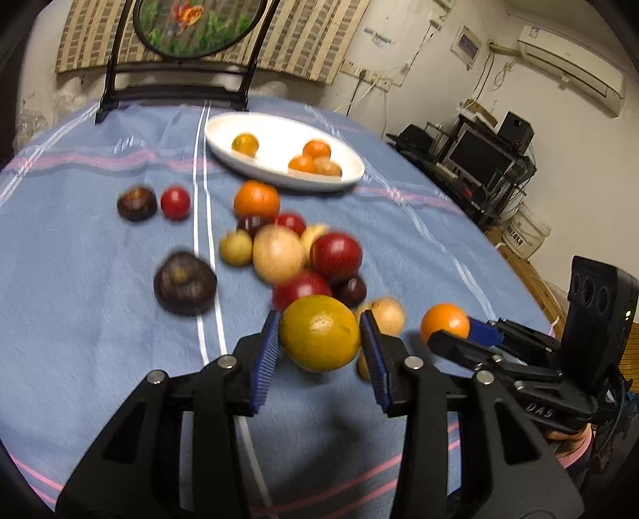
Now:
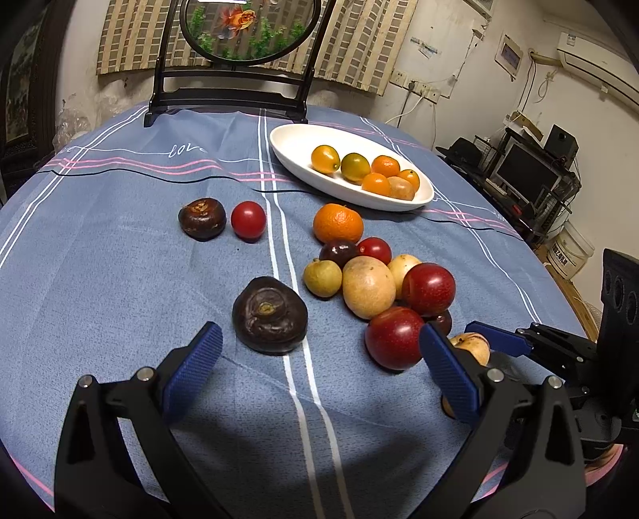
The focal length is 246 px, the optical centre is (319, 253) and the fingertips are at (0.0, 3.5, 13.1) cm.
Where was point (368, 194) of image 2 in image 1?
[291, 175]
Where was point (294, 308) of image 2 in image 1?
[202, 273]
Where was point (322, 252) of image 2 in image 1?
[238, 226]
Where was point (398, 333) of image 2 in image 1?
[295, 292]
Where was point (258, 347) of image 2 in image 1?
[174, 310]
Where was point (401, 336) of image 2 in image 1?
[299, 295]
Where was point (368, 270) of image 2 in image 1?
[274, 238]
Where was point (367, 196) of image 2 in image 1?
[290, 177]
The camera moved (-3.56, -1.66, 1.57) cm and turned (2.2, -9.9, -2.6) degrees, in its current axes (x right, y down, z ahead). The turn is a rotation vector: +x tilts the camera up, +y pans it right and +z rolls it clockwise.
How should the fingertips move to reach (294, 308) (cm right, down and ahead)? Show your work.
Same point in image 1: (202, 273)
Lens distortion: too large to triangulate
Estimated depth ≈ 14.2 cm
Right of the camera = (x − centre x) × depth / focal length = (294 − 319) × 14.2 / 246 = -1.4 cm
Down from the camera = (y − centre y) × depth / focal length = (308 − 253) × 14.2 / 246 = 3.2 cm
Offset = (right, down, depth) − fingertips = (-1.4, 3.2, 14.2) − (0.0, 3.5, 13.1) = (-1.4, -0.3, 1.1) cm
Would the fingertips close on that exact spot? maybe
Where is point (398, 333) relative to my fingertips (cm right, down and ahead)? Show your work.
Same point in image 1: (295, 292)
Lens distortion: too large to triangulate
Estimated depth ≈ 13.1 cm
Right of the camera ≈ 4.5 cm
Down from the camera ≈ 4.6 cm
Offset = (right, down, depth) − fingertips = (4.5, 4.6, 13.1) − (0.0, 3.5, 13.1) = (4.5, 1.1, 0.0) cm
Would the fingertips close on that exact spot? maybe
